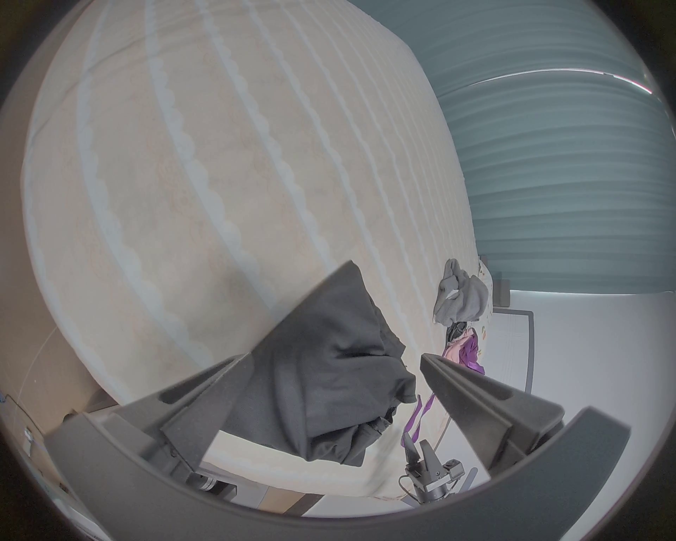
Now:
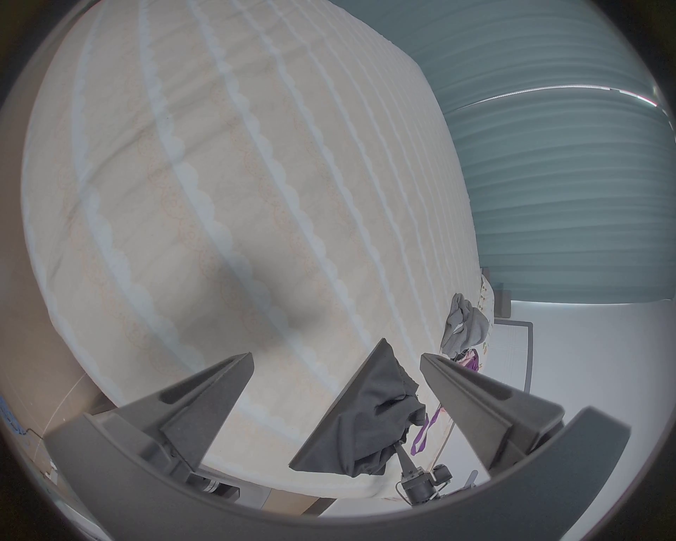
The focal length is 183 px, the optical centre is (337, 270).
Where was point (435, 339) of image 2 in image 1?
[426, 300]
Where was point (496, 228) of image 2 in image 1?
[494, 213]
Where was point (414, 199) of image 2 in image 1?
[392, 134]
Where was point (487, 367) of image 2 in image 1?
[486, 356]
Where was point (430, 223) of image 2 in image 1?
[413, 167]
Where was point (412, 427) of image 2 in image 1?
[400, 406]
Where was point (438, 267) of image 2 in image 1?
[426, 216]
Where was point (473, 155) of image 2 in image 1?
[469, 137]
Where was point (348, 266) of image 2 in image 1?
[297, 153]
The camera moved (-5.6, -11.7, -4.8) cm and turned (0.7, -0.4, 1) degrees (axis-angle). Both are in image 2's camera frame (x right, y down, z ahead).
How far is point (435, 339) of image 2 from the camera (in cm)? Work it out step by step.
Match in image 1: (426, 300)
Lens distortion: too large to triangulate
Estimated depth ≈ 44.1 cm
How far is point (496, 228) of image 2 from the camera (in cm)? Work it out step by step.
Match in image 1: (494, 213)
Lens distortion: too large to triangulate
Estimated depth ≈ 115.3 cm
